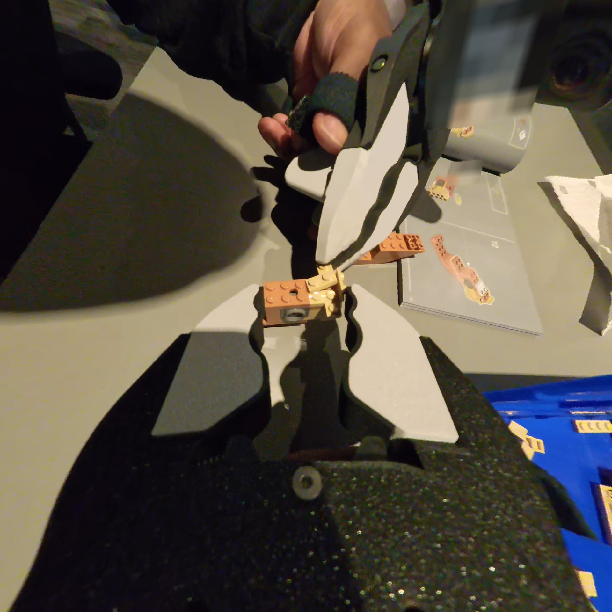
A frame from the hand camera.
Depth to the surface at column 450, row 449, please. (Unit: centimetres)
6.0 cm

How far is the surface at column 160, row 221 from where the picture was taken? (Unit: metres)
0.176 m

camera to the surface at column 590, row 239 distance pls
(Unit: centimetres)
27.0 cm

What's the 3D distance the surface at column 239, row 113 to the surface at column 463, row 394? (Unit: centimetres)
28.0 cm

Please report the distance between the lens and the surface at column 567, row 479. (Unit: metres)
0.167 m

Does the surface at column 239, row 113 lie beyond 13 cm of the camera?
yes

